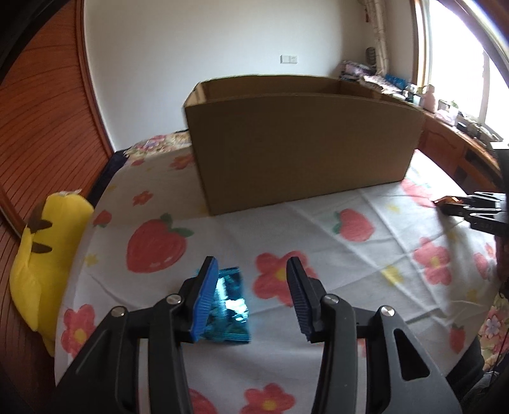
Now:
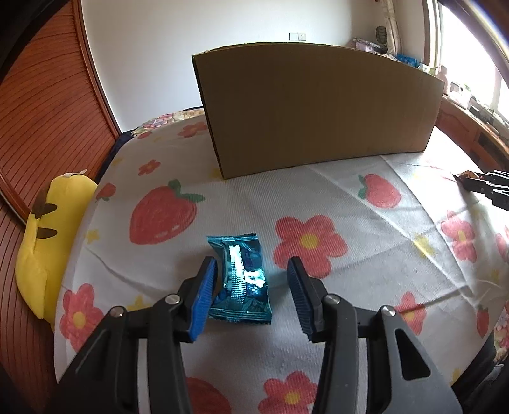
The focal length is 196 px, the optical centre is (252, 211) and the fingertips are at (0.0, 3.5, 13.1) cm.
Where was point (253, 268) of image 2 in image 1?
[235, 297]
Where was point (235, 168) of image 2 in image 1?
[221, 207]
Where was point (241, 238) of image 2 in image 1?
[225, 271]
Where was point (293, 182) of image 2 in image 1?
[273, 219]
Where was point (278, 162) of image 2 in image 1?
[260, 201]
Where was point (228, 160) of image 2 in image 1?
[214, 200]
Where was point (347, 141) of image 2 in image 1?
[324, 180]
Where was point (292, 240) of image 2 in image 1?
[269, 273]
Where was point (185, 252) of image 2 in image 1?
[176, 282]
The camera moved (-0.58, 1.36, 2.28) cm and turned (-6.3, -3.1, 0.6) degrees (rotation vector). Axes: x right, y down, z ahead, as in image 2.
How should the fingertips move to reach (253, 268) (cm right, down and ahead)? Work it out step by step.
Same point in image 1: (235, 297)
Lens distortion: small
Corrected for the turn = (235, 297) rotated by (6.3, 3.1, -0.6) degrees = (247, 272)
Disparity in x = 247 - 253 = -6 px, too small to triangulate
Depth by eye: about 11.7 cm
Right of the camera = (x - centre x) * depth / focal length = (253 - 252) * 11.7 / 196 = 0.1 cm
Down from the camera = (y - centre y) * depth / focal length = (268 - 211) * 11.7 / 196 = 3.4 cm
From the fingertips = (right, down, depth) - fingertips = (0.1, 3.4, 11.7) - (0.0, 3.5, 13.1) = (0.1, -0.1, -1.4) cm
Would closing now pinch that exact spot? yes
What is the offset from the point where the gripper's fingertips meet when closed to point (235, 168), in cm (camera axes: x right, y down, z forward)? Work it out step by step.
Same point in image 1: (221, 207)
Lens distortion: small
Corrected for the turn = (221, 207) rotated by (6.3, 3.1, -0.6) degrees = (231, 186)
Disparity in y = 186 - 168 = 18 px
Pixels from centre = 186 - 211 = -25 px
Depth = (focal length * move down - pixels from centre * move ahead) / disparity = (196 * 1.36 - (-25) * 2.28) / 18 = (266.56 - (-57)) / 18 = 323.56 / 18 = 18.0 cm
Right of the camera = (x - centre x) * depth / focal length = (235 - 252) * 18.0 / 196 = -1.6 cm
Down from the camera = (y - centre y) * depth / focal length = (168 - 211) * 18.0 / 196 = -3.9 cm
From the fingertips = (right, down, depth) - fingertips = (-1.6, -3.9, 18.0) - (0.0, 3.5, 13.1) = (-1.6, -7.4, 4.9) cm
Would closing now pinch that exact spot? no
